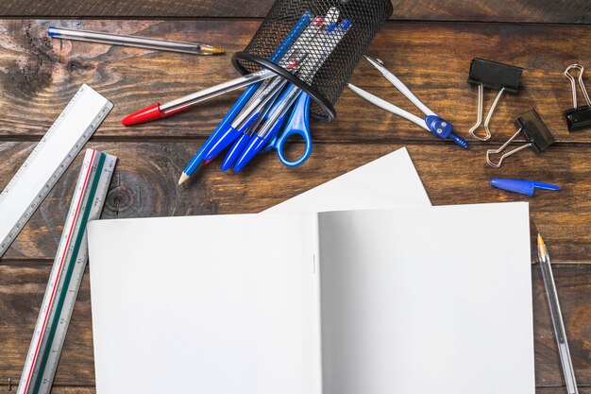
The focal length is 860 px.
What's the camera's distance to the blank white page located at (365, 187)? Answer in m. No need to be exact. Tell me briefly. Somewhere near 0.70 m.
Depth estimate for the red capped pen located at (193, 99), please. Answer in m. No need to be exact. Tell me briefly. Maybe 0.69 m.
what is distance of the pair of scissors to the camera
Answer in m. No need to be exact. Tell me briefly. Depth: 0.69 m.
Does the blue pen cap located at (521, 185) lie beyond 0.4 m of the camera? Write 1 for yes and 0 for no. 1
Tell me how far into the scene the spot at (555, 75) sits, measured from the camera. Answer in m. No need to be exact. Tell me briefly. Roughly 0.71 m.
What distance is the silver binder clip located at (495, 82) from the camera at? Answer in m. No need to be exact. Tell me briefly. Somewhere near 0.70 m.
